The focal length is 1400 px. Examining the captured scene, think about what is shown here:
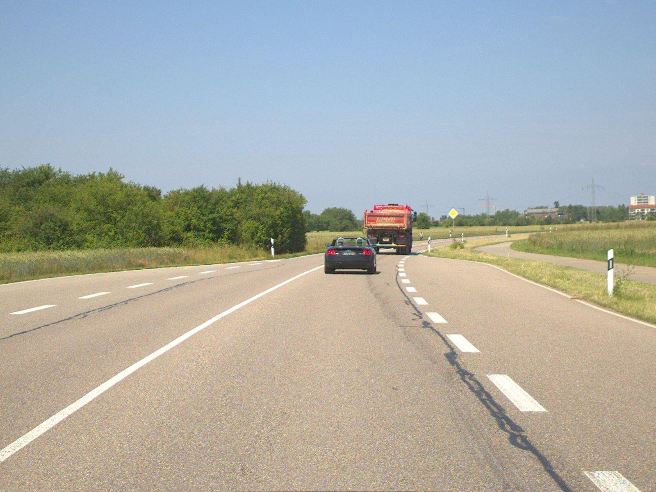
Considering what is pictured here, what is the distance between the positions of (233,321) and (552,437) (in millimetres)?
13337

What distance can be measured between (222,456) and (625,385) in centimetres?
603

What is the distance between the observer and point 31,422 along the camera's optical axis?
436 inches

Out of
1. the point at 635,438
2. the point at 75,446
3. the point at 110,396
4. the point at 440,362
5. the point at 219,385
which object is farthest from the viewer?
the point at 440,362

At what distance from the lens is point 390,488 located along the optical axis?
832cm

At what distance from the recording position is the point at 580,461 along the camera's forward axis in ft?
31.1

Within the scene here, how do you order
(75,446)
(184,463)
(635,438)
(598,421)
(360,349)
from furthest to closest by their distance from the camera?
(360,349) > (598,421) > (635,438) > (75,446) > (184,463)

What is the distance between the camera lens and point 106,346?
18.4 metres

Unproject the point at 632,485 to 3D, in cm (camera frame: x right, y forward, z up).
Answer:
(185, 853, -144)

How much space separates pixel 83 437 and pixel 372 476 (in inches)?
104

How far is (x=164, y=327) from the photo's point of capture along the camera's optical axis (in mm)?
22114

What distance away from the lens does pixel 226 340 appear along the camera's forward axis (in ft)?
63.6

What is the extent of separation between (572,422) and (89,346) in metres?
8.46

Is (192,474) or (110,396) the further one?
(110,396)

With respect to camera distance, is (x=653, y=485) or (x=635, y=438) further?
(x=635, y=438)

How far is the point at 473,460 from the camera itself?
371 inches

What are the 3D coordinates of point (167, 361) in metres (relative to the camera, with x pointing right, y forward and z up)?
(-1.87, 16.44, -1.33)

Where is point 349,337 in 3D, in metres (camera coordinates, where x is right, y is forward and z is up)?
(0.31, 20.29, -1.31)

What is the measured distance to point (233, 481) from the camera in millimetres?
8552

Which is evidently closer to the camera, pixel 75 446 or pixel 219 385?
pixel 75 446

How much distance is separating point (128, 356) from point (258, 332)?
14.3 ft

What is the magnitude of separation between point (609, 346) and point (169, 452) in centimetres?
1086

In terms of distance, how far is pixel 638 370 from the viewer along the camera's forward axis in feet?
52.0
